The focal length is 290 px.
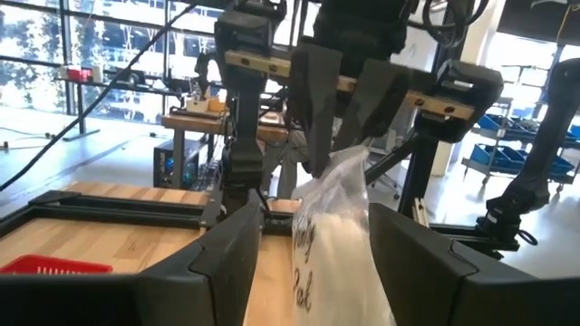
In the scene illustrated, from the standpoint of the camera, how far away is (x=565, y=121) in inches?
22.02

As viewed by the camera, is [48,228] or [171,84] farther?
[171,84]

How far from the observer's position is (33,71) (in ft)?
12.42

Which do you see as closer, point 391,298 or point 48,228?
point 391,298

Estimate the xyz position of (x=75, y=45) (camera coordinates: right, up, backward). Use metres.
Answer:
(-2.812, 1.559, -3.770)

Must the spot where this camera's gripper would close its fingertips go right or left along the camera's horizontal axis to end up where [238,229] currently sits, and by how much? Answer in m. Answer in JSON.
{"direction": "left", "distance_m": 0.025}

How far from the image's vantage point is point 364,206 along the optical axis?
5.33 inches

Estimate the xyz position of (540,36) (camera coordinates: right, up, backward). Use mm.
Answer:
(3483, 1806, -4064)

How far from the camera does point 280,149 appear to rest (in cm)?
195.7

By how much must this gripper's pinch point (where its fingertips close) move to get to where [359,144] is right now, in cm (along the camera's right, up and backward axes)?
(2.8, 3.1, -5.7)

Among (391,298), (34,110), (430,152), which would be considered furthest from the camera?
(34,110)

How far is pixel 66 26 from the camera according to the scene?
3.71m

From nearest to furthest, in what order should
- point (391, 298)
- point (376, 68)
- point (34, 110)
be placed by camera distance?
point (391, 298), point (376, 68), point (34, 110)

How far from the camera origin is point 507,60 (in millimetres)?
3929

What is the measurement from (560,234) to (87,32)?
591.4cm

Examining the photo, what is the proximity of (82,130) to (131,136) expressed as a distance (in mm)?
646

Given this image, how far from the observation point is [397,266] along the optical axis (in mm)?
83

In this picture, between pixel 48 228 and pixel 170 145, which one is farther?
pixel 170 145

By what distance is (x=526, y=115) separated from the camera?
3.89 meters

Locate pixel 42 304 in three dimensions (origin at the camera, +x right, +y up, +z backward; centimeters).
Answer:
(-2.9, -1.6, -3.4)

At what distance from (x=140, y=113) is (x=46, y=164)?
1.52 metres

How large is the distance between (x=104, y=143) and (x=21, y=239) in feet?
12.80

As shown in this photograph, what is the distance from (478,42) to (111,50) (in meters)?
4.88

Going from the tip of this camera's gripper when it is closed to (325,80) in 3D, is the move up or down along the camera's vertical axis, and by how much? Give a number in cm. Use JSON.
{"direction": "up", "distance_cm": 7.0}

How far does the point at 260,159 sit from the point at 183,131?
4.468ft

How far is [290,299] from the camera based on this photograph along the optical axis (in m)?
0.43

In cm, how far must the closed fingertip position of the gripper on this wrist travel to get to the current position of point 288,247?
46.7
